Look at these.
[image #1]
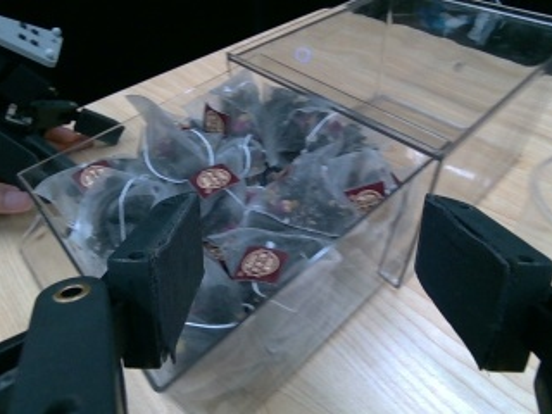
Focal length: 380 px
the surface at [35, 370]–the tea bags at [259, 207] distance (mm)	130
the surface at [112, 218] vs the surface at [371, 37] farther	surface at [371, 37]
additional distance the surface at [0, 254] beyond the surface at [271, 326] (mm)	131
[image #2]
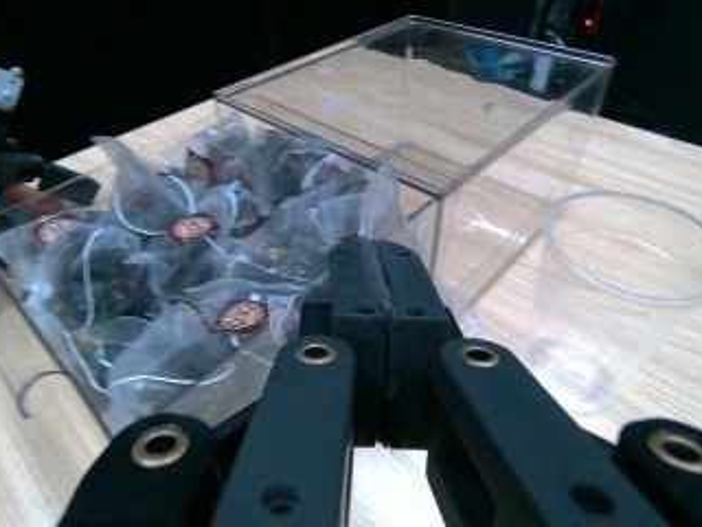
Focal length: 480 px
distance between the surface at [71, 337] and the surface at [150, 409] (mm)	63
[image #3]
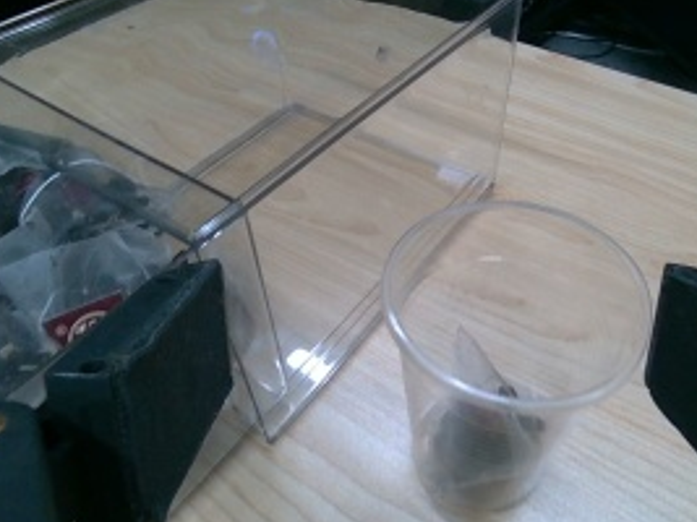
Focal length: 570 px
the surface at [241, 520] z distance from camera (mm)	201
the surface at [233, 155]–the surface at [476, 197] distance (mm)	149
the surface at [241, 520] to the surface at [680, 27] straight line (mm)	1723
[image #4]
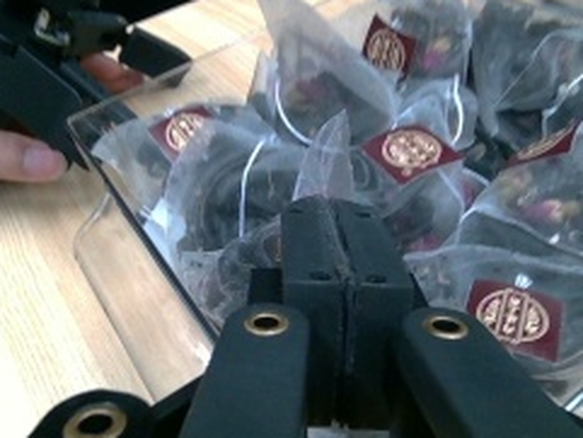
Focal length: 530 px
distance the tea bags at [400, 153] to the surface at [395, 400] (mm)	77
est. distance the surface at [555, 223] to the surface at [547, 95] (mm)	57
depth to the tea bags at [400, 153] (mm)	140
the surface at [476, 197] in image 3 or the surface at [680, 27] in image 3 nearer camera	surface at [476, 197] in image 3
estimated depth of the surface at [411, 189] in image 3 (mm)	228
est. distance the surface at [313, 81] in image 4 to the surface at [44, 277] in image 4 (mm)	165
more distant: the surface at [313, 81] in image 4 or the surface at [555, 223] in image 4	surface at [313, 81] in image 4
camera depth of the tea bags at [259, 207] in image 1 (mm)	177
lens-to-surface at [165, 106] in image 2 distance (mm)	1176
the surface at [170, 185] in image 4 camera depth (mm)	155
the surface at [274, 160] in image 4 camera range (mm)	144
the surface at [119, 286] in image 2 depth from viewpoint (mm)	205
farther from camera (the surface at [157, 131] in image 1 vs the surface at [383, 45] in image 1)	surface at [383, 45] in image 1
